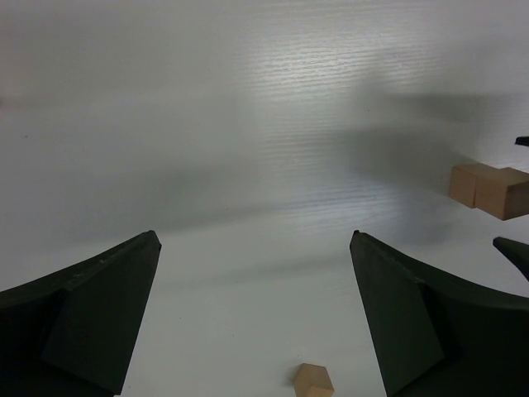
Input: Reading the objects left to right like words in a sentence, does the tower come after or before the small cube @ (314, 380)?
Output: after
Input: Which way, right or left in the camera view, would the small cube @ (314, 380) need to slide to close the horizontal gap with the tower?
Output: right
